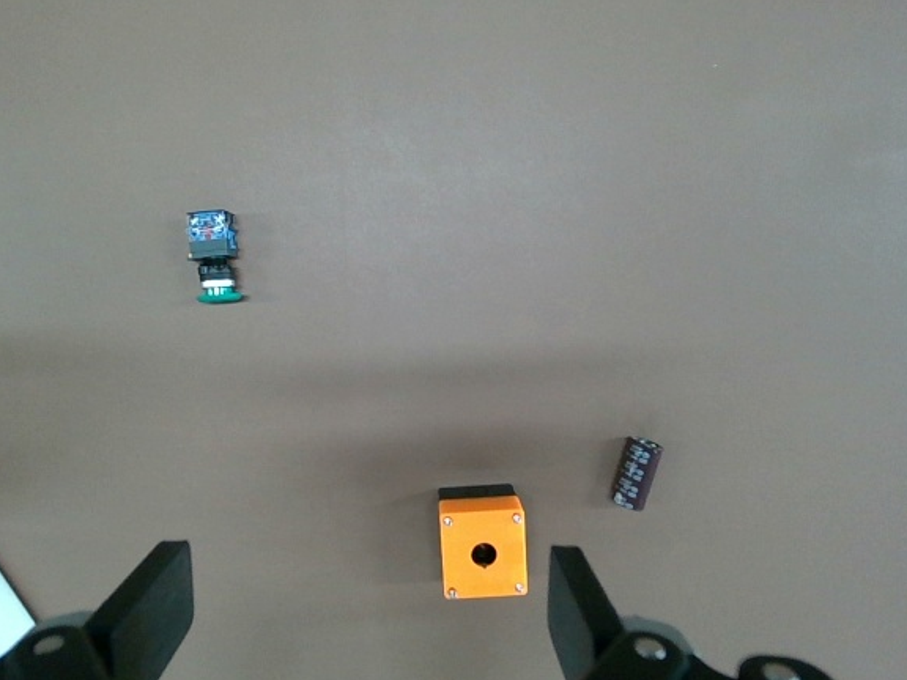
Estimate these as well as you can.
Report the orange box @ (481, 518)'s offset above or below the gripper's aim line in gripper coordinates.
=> Down by 5.3 inches.
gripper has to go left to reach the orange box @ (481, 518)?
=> No.
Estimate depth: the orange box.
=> 20.5 inches.
